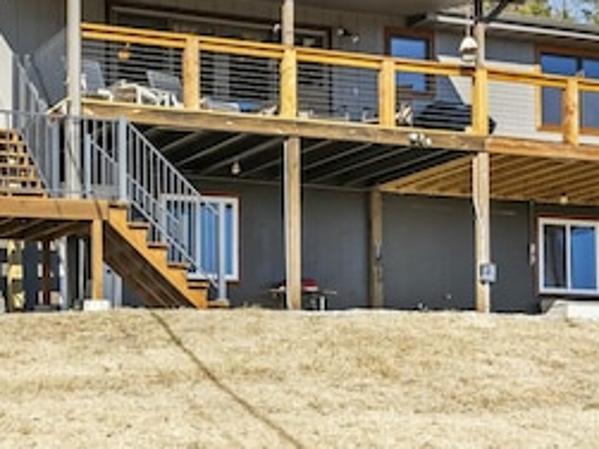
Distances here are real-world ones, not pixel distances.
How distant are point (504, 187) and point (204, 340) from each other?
9582 millimetres

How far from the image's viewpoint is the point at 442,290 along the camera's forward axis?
2305cm

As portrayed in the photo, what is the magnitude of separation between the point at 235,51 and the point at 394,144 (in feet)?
8.19

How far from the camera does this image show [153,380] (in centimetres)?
1289

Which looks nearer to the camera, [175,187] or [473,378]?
[473,378]

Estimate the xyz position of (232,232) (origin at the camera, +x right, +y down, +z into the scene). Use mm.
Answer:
(-943, 117, 21047)

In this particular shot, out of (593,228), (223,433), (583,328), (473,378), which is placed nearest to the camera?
(223,433)

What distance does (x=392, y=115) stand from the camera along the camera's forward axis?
19460mm

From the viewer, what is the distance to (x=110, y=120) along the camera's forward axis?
17053 millimetres

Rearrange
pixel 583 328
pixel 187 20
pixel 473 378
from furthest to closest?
pixel 187 20 → pixel 583 328 → pixel 473 378

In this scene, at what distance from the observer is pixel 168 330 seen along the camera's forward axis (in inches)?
579

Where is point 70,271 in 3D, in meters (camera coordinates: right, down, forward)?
(-2.94, 0.60, 19.04)

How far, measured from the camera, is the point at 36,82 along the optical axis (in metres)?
18.9

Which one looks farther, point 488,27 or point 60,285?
point 488,27

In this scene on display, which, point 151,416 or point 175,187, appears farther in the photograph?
point 175,187

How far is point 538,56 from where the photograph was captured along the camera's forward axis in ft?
80.0

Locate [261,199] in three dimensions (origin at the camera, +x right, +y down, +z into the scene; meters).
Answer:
(-0.55, -0.36, 21.35)

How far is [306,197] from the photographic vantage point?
21.9 metres

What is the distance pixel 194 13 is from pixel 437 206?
5050 millimetres

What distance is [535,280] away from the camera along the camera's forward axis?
79.0 ft

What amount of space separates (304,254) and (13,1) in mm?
5626

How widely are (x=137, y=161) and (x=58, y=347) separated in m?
4.31

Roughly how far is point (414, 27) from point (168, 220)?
682 cm
